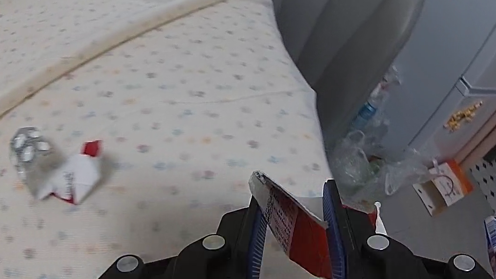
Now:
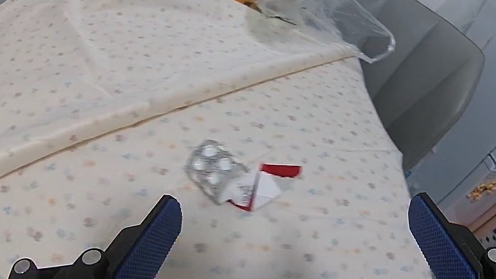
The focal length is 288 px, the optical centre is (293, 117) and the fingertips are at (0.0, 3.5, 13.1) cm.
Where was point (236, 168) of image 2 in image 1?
[37, 156]
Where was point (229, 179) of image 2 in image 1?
[49, 169]
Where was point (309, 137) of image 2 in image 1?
[169, 95]
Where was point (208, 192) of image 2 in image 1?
[28, 189]
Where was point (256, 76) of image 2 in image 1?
[111, 38]
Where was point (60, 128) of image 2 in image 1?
out of view
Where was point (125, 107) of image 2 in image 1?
out of view
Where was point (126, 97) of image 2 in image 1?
out of view
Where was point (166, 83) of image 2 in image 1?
[18, 74]
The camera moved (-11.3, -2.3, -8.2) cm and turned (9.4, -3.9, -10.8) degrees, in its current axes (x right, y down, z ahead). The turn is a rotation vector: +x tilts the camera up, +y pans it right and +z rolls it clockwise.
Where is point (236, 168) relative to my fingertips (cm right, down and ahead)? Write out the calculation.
Match in image 1: (37, 156)
Lens distortion: too large to triangulate
Depth by eye ~ 21.7 cm
Right of the camera = (x - centre x) * depth / focal length = (236 - 293) * 21.7 / 288 = -4.3 cm
Down from the camera = (y - centre y) * depth / focal length = (168 - 117) * 21.7 / 288 = 3.8 cm
Offset = (right, down, depth) - fingertips = (-4.3, 3.8, 21.7) - (0.0, 3.5, 13.1) = (-4.3, 0.3, 8.6) cm
Between the fingers? no
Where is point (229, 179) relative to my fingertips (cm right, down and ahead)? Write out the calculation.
Match in image 1: (49, 169)
Lens distortion: too large to triangulate
Depth by eye ~ 24.2 cm
Right of the camera ~ -5.6 cm
Down from the camera ~ 5.4 cm
Offset = (right, down, depth) - fingertips = (-5.6, 5.4, 24.2) - (0.0, 3.5, 13.1) = (-5.6, 1.9, 11.1) cm
Between the fingers? no
